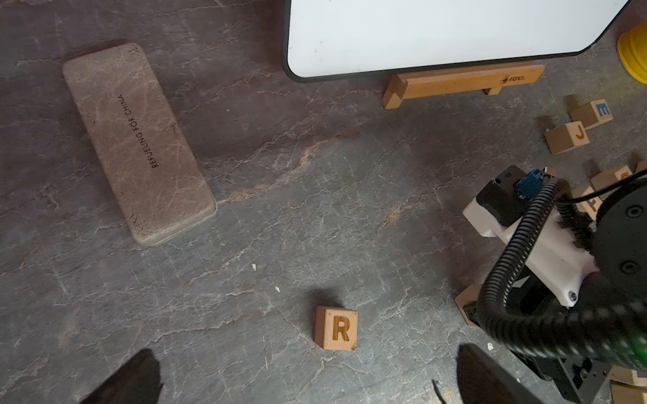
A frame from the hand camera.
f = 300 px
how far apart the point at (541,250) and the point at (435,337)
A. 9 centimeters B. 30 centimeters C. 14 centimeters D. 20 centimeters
C

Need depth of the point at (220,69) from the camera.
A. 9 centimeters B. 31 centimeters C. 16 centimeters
B

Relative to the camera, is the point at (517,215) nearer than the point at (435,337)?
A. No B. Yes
B

